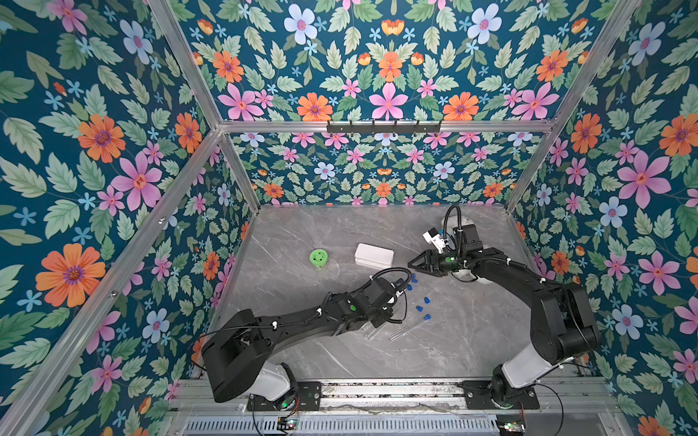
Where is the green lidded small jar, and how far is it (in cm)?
(318, 258), 99.3 cm
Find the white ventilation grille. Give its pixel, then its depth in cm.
(401, 424), 71.4 cm
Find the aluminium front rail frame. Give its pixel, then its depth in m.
(606, 399), 0.756 m
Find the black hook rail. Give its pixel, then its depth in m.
(417, 127), 0.934 m
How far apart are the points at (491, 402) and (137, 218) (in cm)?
104.0
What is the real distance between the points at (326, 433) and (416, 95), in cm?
103.3
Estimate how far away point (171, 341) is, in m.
0.765
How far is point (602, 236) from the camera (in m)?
0.791
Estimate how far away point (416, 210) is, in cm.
121.8
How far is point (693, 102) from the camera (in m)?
0.560
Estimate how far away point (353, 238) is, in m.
1.116
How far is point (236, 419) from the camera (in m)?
0.726
